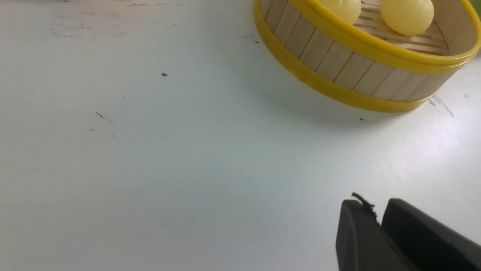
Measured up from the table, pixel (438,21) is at 4.1 centimeters.
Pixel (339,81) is 1.9 centimeters above the table.
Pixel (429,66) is 6.0 centimeters above the table.
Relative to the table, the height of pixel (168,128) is 0.0 centimeters.
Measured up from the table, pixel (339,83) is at 1.7 centimeters.
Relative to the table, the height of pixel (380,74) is 4.2 centimeters.
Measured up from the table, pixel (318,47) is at 3.8 centimeters.
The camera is 20.2 centimeters above the table.
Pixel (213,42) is 0.0 centimeters above the table.
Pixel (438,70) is 5.7 centimeters above the table.
